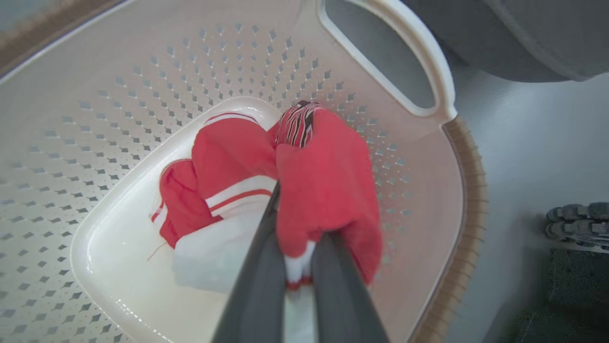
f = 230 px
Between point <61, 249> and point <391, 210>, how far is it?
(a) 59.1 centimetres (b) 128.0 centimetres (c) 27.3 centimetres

c

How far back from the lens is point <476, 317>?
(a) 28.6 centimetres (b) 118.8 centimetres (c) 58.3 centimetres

a

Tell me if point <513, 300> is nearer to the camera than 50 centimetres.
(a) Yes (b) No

a

